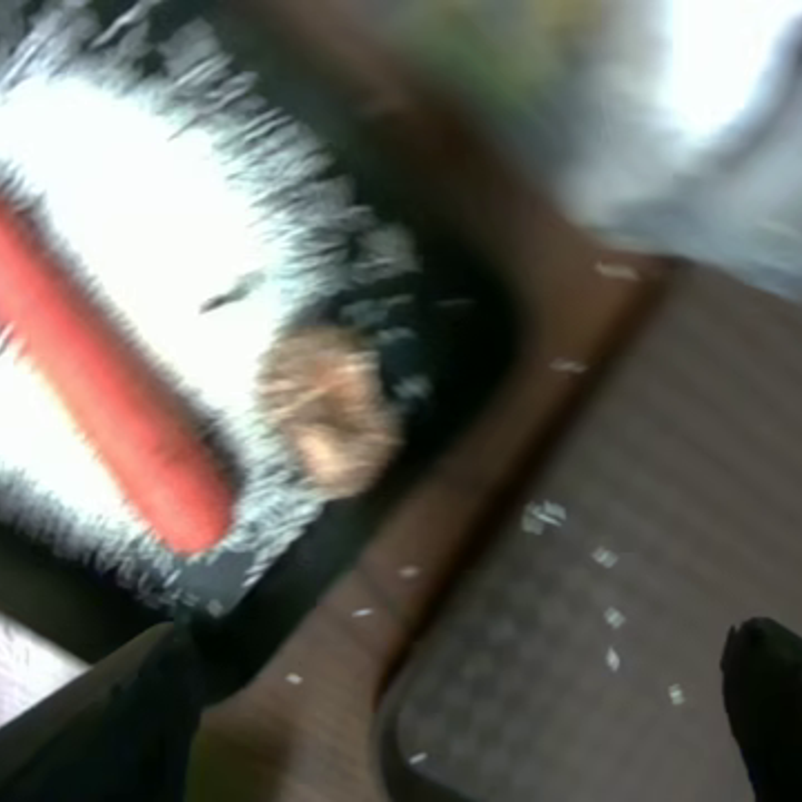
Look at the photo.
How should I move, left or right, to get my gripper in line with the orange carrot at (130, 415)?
left
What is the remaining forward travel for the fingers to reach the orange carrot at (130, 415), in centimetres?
around 13.7 cm
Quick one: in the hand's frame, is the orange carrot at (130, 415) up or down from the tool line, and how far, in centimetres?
down by 3.5 cm
